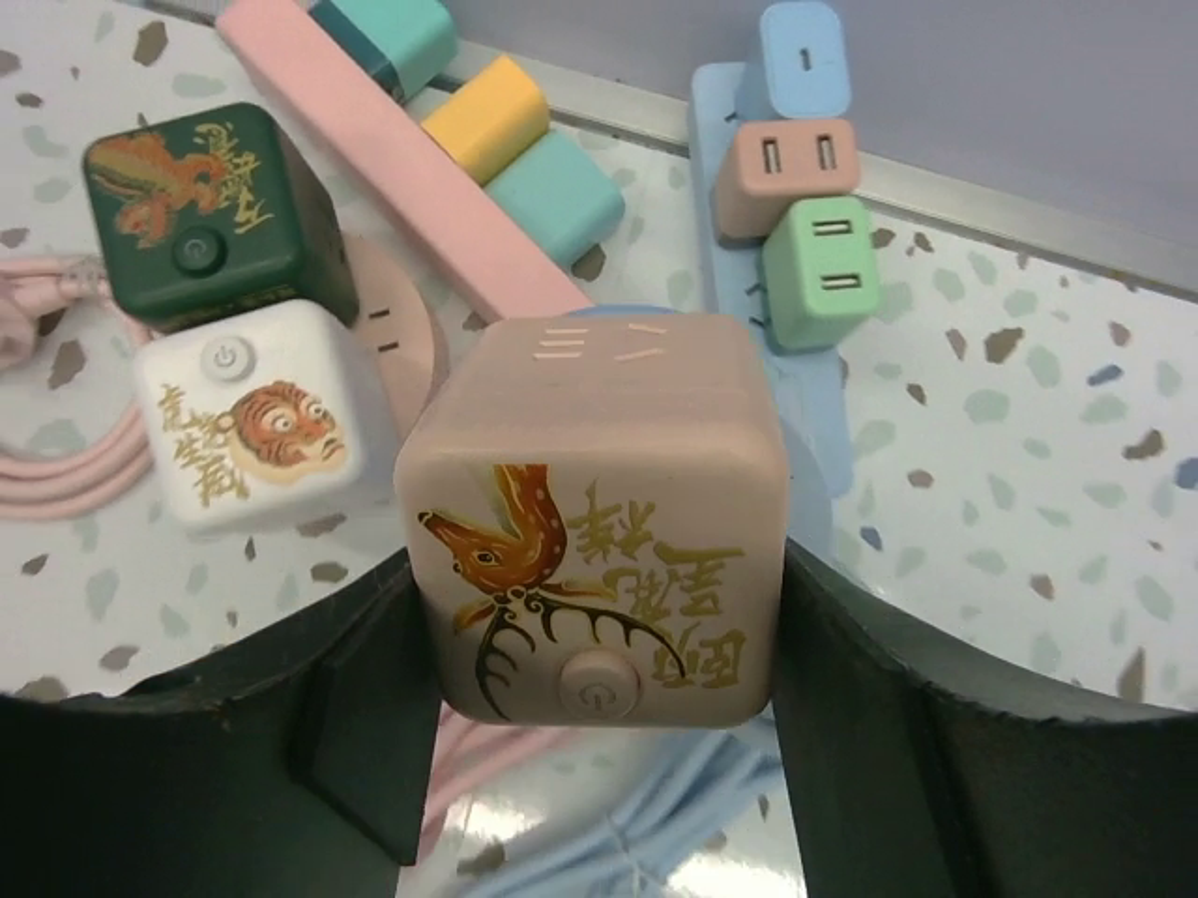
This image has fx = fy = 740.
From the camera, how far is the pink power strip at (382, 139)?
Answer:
25.5cm from the camera.
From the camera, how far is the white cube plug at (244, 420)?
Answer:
20.1cm from the camera.
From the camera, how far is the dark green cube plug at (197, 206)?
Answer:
20.6cm from the camera.
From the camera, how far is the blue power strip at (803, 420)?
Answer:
27.2cm from the camera.
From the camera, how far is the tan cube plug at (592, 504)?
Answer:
9.9cm from the camera.
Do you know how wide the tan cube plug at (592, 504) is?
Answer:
Around 5.3cm across.
